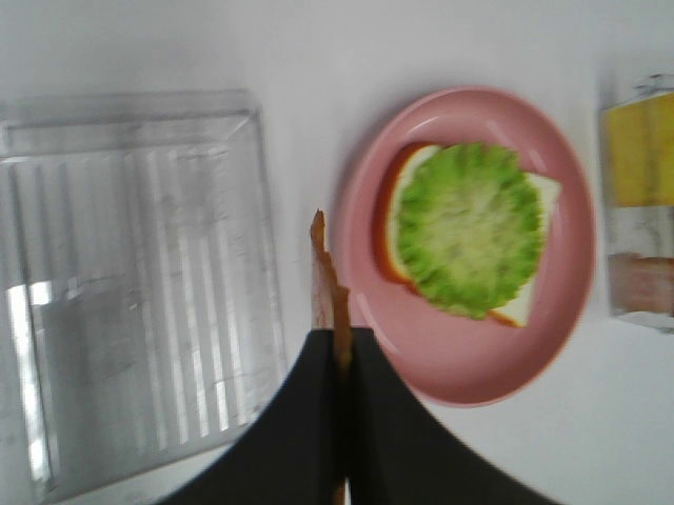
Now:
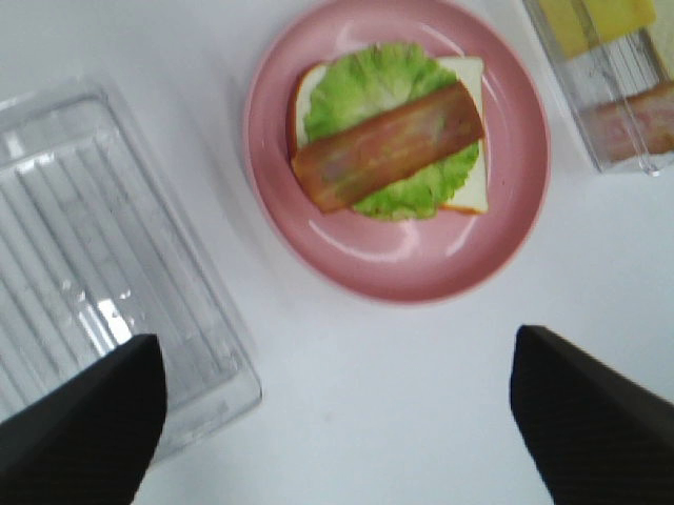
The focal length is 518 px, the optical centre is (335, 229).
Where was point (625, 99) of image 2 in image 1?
[664, 259]
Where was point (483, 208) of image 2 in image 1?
[522, 323]
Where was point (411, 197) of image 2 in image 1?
[468, 295]
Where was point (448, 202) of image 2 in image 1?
[496, 309]
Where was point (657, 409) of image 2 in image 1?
on the gripper
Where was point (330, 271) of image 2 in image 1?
hidden
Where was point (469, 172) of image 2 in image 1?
[522, 285]
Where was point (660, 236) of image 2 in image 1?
[644, 387]
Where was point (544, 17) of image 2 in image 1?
[609, 164]
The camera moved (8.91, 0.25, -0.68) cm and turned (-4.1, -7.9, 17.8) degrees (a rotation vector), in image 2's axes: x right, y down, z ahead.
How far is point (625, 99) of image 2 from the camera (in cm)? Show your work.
In image 1: (664, 259)
Lens distortion: small
Without the rotation = (664, 259) rotated by (4.1, 7.9, -17.8) degrees = (762, 98)
Shift in x = 762 - 625 = 137 px
Pixels from centre = 762 - 335 = 427 px
Depth = (focal length · move right - pixels from centre · move ahead) / shift = (518 · 8.91 - 427 · (-0.68)) / 137 = (4615.38 - (-290.36)) / 137 = 4905.74 / 137 = 35.8 cm
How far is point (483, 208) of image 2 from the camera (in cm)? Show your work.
In image 1: (522, 323)
Lens distortion: small
Without the rotation = (522, 323) rotated by (4.1, 7.9, -17.8) degrees = (621, 214)
Shift in x = 621 - 483 = 138 px
Pixels from centre = 621 - 335 = 286 px
Depth = (focal length · move right - pixels from centre · move ahead) / shift = (518 · 8.91 - 286 · (-0.68)) / 138 = (4615.38 - (-194.48)) / 138 = 4809.86 / 138 = 34.9 cm
